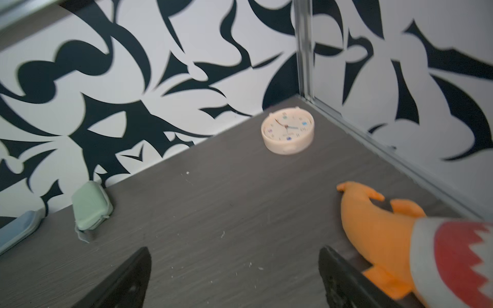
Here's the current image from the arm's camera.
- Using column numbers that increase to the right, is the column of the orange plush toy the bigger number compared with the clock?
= yes
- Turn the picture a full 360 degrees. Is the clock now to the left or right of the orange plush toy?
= left
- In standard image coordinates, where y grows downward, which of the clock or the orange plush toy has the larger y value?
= the orange plush toy
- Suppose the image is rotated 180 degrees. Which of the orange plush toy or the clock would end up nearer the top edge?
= the orange plush toy
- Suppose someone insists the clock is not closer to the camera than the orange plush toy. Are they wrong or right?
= right
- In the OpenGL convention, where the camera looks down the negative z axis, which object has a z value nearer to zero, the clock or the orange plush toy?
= the orange plush toy
